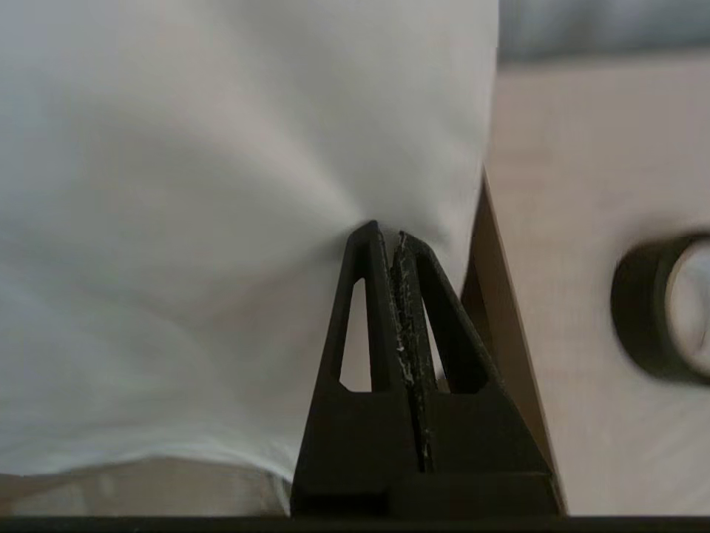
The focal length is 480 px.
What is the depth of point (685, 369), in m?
0.162
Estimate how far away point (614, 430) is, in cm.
16.9
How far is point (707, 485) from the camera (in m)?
0.177
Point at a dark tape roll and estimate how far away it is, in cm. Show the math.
Position in the image: (701, 252)
Edges: (692, 232), (692, 381)
Span in pixels = 381 − 232 = 149 px
Physical span ≈ 5.3 cm
Depth = focal length × physical span / span in pixels = 480 × 5.3 / 149 = 17.1 cm
